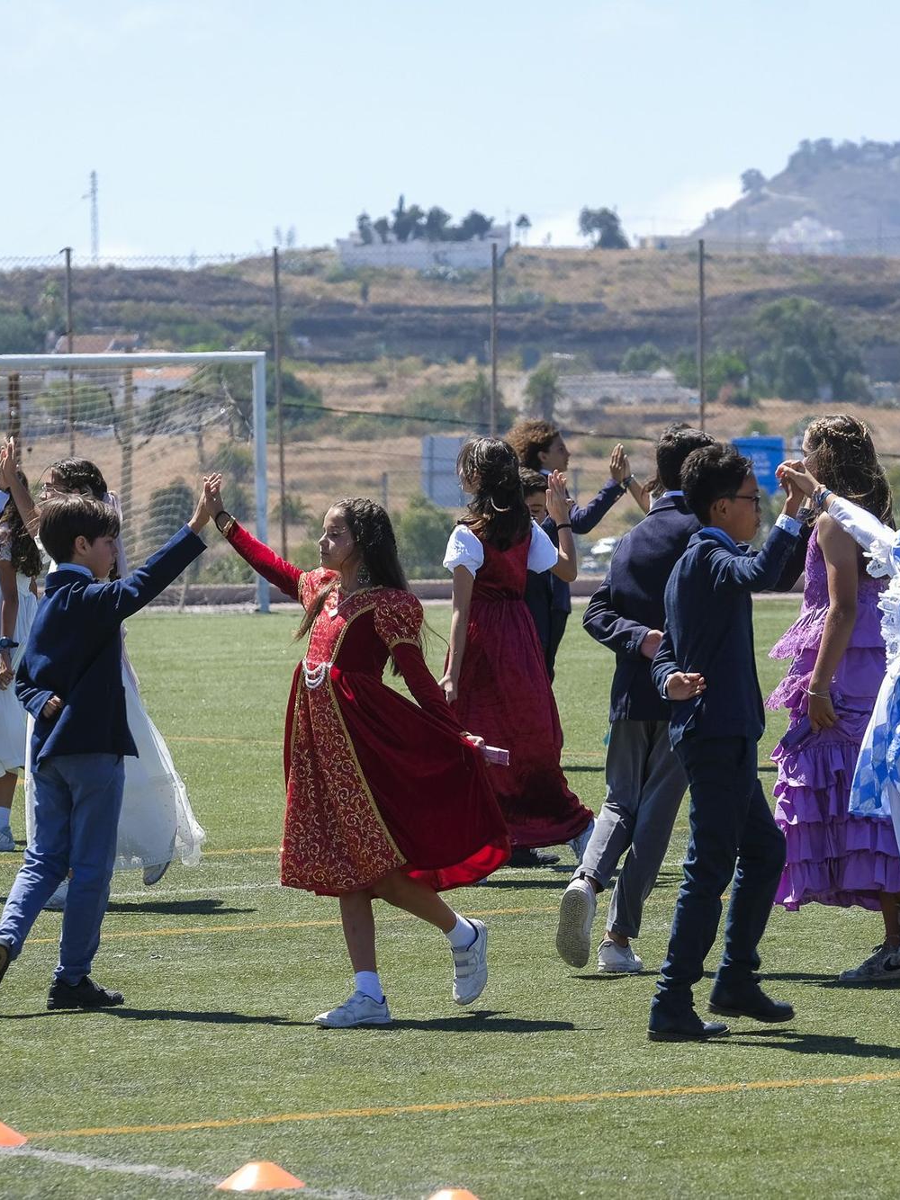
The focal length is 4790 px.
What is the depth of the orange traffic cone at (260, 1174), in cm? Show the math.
Endpoints: (216, 1186), (305, 1183)
Physical size ≈ 20.0 cm
Apparent size = √((305 - 216)² + (1186 - 1183)²) = 89 px
Distance = focal length · physical size / apparent size = 4790 · 20.0 / 89 = 1076.4 cm
